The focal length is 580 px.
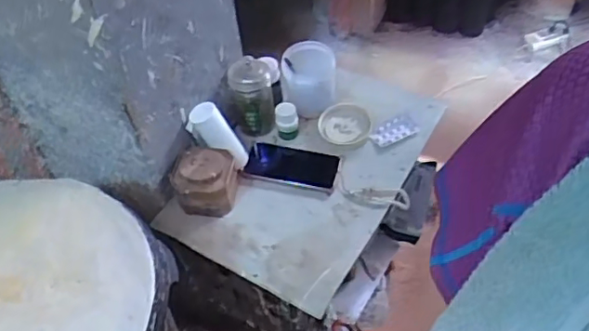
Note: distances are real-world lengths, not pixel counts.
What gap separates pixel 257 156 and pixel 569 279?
2.981ft

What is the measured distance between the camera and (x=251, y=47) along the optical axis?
9.400ft

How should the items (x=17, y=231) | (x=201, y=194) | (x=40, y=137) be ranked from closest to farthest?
(x=17, y=231) → (x=201, y=194) → (x=40, y=137)

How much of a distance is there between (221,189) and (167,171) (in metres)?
0.110

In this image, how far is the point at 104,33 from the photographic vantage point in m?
0.760

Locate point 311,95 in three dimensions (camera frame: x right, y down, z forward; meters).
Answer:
(0.033, -0.136, 1.136)

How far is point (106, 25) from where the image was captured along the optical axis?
0.756 meters

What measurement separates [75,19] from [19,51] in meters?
0.174

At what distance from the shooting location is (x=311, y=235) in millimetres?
977

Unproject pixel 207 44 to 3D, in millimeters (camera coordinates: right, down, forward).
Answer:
(-146, -204, 983)

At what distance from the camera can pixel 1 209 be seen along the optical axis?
0.804 m

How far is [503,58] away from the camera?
8.648 feet

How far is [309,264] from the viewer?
0.942 metres

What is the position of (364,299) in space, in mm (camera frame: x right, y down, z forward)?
(159, 304, 1323)

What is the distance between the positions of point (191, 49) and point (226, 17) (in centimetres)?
11.0

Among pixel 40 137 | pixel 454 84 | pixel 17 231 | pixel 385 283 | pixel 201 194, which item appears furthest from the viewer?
pixel 454 84

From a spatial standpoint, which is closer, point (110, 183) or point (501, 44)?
point (110, 183)

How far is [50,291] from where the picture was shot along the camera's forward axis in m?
0.722

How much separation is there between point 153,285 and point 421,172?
739 millimetres

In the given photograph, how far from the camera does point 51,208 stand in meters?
0.784

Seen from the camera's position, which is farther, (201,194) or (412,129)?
(412,129)

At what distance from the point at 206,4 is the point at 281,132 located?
297mm

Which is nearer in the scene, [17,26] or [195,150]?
[17,26]
